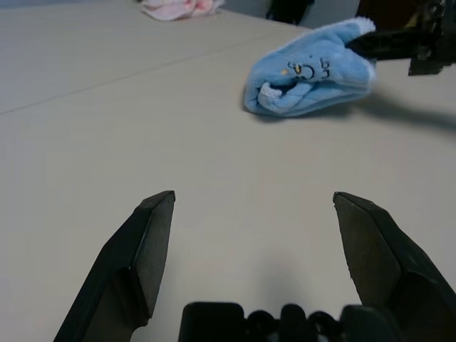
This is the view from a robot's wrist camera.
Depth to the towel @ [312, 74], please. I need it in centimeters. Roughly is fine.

Looks like 31 cm.

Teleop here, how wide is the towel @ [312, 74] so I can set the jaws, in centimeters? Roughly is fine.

My estimate is 9 cm.

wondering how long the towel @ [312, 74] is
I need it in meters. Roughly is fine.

I'd say 0.13 m.

